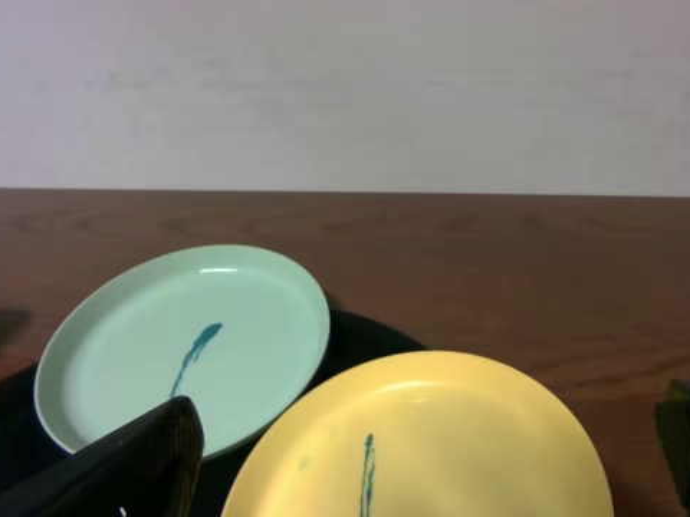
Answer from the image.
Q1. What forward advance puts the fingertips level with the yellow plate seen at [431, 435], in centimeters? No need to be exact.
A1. 13 cm

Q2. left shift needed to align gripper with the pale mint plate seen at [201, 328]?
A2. yes

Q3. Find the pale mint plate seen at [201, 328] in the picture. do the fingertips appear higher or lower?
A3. lower

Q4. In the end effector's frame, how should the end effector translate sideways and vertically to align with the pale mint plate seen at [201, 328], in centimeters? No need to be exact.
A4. 16 cm to the left, 12 cm down

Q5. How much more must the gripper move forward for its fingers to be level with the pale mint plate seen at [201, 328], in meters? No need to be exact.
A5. 0.21 m

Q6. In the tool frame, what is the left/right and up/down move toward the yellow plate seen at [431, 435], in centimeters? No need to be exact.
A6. 1 cm to the right, 13 cm down

